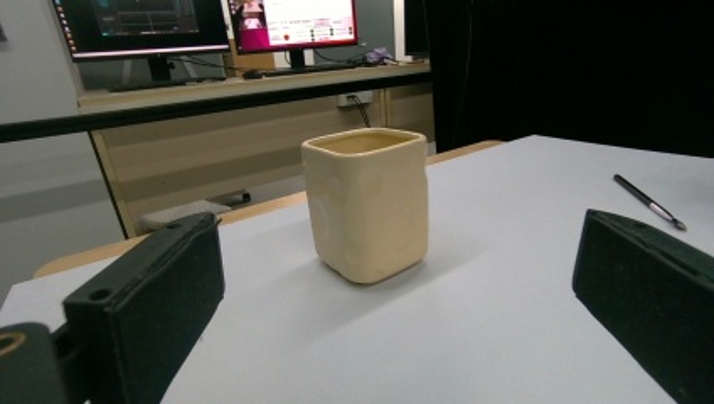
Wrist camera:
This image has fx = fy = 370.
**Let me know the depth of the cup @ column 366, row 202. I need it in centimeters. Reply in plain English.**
The cup @ column 366, row 202 lies at roughly 25.7 centimeters from the camera.

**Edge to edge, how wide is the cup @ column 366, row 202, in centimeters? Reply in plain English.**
The span of the cup @ column 366, row 202 from edge to edge is 9.6 centimeters.

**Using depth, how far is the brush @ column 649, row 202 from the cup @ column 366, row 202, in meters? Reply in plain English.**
The segment joining the brush @ column 649, row 202 and the cup @ column 366, row 202 has a length of 0.325 meters.

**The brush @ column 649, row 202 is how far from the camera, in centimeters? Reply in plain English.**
The distance from the camera to the brush @ column 649, row 202 is 38.0 centimeters.

